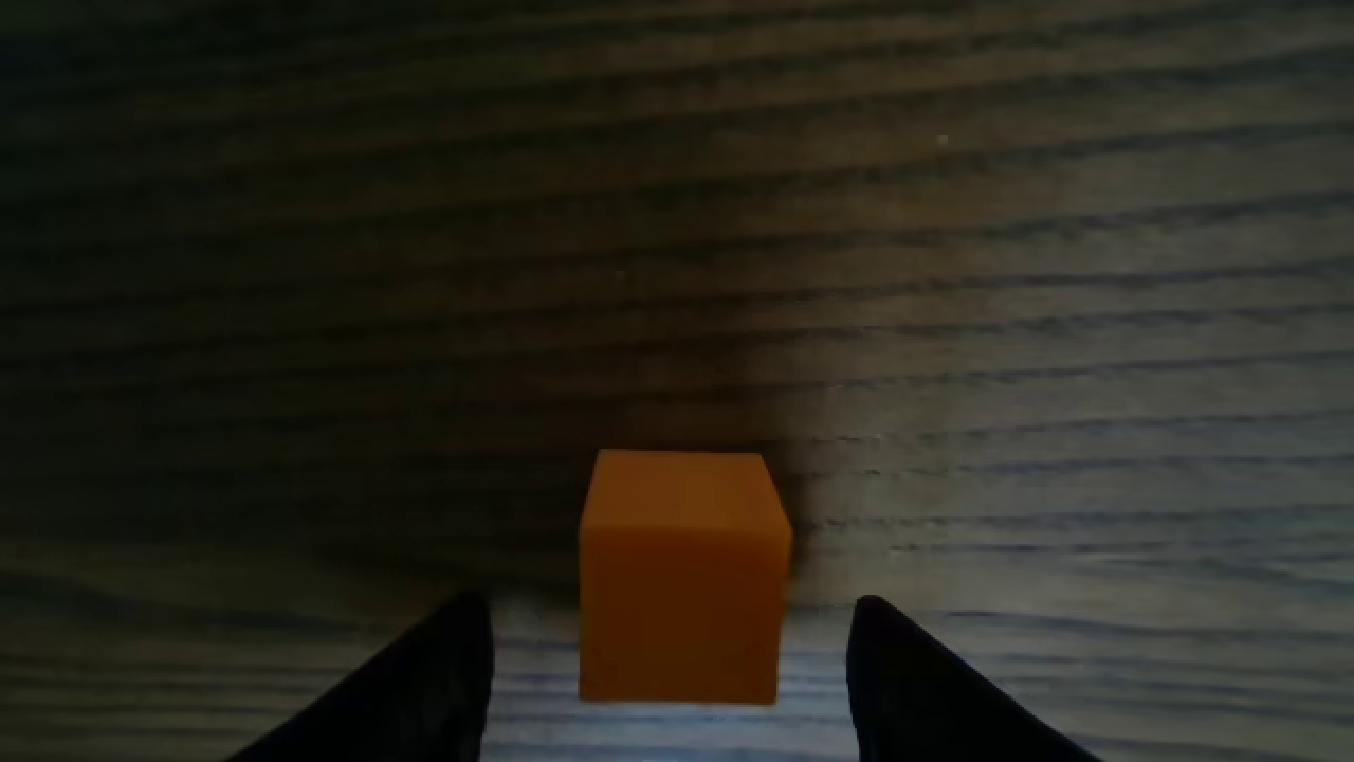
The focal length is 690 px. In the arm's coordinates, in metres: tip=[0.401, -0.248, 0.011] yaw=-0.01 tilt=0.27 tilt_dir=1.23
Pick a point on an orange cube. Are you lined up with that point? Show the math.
Orange cube: at (686, 576)
Where the gripper would land: (663, 636)
Gap right in the picture ≈ 0.003 m
Gap up in the picture ≈ 0.014 m
Picture right, in the arm's axes = (cos(yaw), sin(yaw)) = (cos(-0.01), sin(-0.01)) = (1.000, -0.010)
Picture up, in the arm's axes = (-sin(yaw), cos(yaw)) = (0.010, 1.000)
Move = gap right × picture right + gap up × picture up = 0.003 × (1.000, -0.010) + 0.014 × (0.010, 1.000) = (0.003, 0.014) m
Target = tip + move = (0.401, -0.248) + (0.003, 0.014) = (0.404, -0.234) m
Length of the move = √(0.003² + 0.014²) = 0.014 m
Lined up (within 0.02 m)? 0.014 < 0.02, so yes
